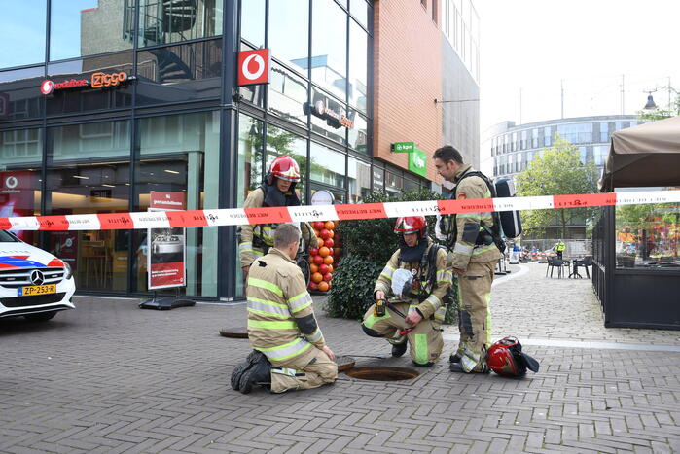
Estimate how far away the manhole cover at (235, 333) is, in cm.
711.5
